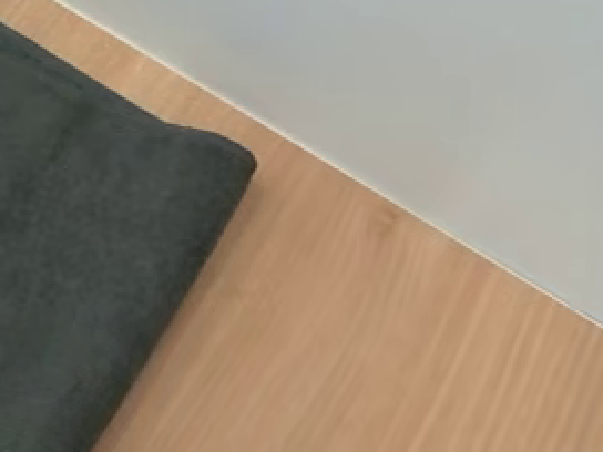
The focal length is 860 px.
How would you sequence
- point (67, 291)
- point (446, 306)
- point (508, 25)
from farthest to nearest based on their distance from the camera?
point (446, 306), point (67, 291), point (508, 25)

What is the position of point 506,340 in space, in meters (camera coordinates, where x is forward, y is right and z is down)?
(0.368, 0.082, 0.047)

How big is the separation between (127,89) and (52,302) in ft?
0.358

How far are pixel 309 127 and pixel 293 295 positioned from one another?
76 millimetres

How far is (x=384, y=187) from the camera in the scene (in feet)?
1.260

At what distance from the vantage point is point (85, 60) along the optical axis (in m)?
0.383

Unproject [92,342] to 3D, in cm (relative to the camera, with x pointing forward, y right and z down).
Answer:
(32.1, -8.0, 4.5)

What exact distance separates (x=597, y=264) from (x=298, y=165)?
0.414 ft

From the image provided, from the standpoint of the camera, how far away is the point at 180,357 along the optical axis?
1.081ft

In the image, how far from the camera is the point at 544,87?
0.305 m

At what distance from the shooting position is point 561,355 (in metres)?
0.371

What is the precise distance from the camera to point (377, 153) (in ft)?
1.220

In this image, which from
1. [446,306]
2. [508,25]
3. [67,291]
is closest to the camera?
[508,25]

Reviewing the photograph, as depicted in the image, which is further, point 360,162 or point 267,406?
point 360,162

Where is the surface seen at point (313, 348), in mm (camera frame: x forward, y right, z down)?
(345, 4, 49)

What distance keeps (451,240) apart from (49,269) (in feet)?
0.562

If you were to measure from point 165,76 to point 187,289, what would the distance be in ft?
0.347

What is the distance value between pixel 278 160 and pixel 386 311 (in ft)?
0.265

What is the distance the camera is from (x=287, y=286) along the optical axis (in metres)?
0.355

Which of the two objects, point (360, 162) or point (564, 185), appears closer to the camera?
point (564, 185)

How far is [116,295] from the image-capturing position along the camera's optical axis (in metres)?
0.332

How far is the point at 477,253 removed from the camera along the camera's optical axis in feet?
1.263

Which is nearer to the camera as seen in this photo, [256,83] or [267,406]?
[267,406]
